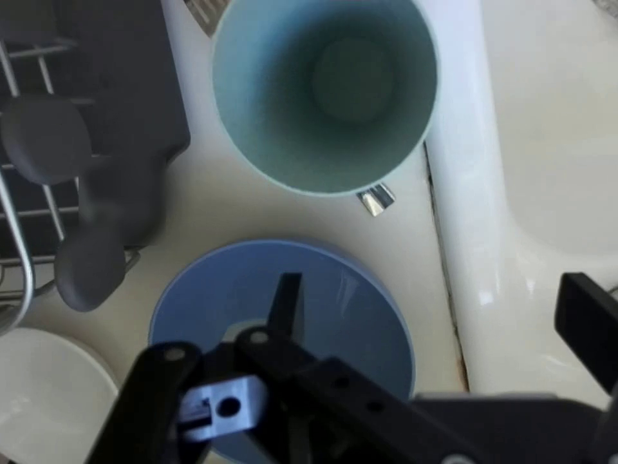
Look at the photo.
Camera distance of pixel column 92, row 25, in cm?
~26.6 cm

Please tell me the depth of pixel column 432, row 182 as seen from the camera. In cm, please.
~30.2 cm

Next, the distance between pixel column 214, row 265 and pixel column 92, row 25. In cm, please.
~14.8 cm

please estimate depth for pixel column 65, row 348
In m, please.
~0.376 m

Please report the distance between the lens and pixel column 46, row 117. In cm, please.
~21.7 cm

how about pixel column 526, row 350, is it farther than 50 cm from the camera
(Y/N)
N

